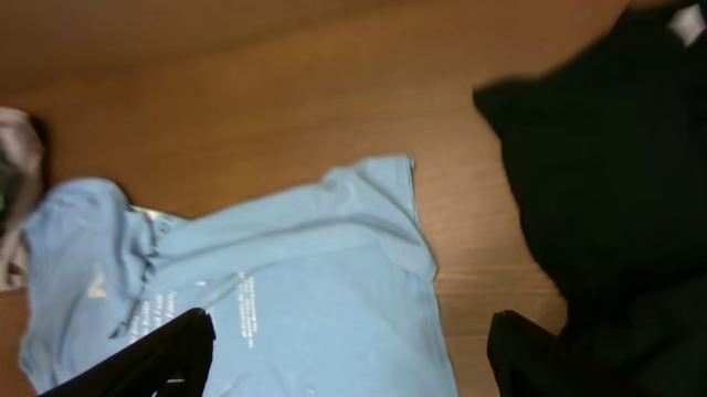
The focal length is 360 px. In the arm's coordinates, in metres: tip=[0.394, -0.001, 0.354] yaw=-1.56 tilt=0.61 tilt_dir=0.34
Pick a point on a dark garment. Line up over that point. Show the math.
Dark garment: pixel (600, 125)
Going straight down, the gripper lands at: (416, 265)
Offset right in the picture ≈ 0.209 m
Offset up in the picture ≈ 0.159 m
Picture right, in the arm's axes = (cos(yaw), sin(yaw)) = (cos(-1.56), sin(-1.56)) = (0.011, -1.000)
Picture up, in the arm's axes = (-sin(yaw), cos(yaw)) = (1.000, 0.011)
Move = offset right × picture right + offset up × picture up = 0.209 × (0.011, -1.000) + 0.159 × (1.000, 0.011) = (0.161, -0.207) m
New position = tip + move = (0.394, -0.001) + (0.161, -0.207) = (0.555, -0.208) m
Length of the move = √(0.161² + (-0.207)²) = 0.262 m
Lined up to begin with (within 0.02 m)? 0.262 ≥ 0.02, so no
